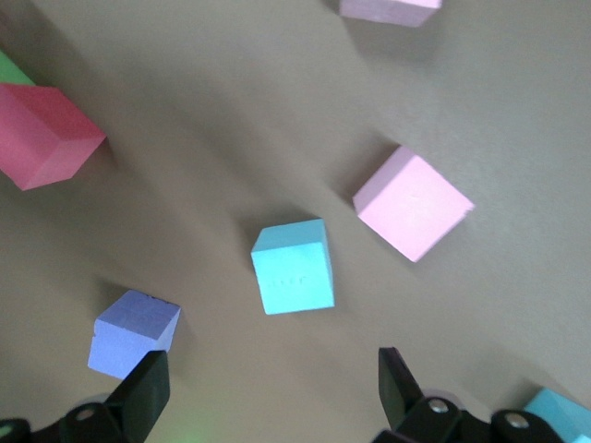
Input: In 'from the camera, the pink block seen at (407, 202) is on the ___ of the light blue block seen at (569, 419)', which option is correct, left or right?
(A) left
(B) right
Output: (A) left
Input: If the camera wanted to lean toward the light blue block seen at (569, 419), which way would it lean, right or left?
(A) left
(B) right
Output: (B) right
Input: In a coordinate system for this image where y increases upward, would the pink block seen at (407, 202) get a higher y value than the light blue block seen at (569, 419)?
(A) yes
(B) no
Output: (A) yes
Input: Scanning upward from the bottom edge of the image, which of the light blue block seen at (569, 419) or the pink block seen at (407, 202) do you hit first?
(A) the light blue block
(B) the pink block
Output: (A) the light blue block
